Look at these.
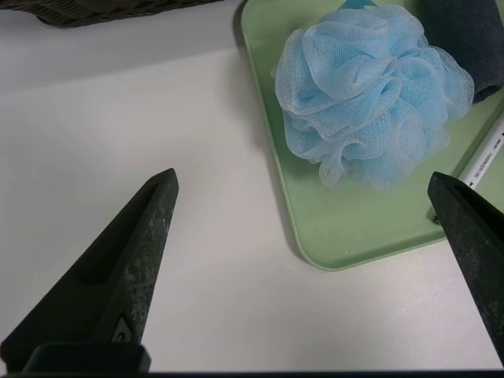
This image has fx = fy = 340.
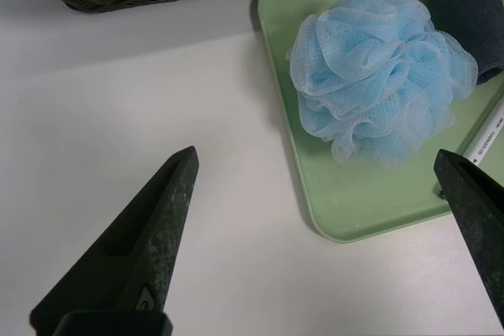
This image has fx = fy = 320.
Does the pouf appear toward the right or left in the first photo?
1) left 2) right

2

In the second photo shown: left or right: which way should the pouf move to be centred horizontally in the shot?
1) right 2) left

2

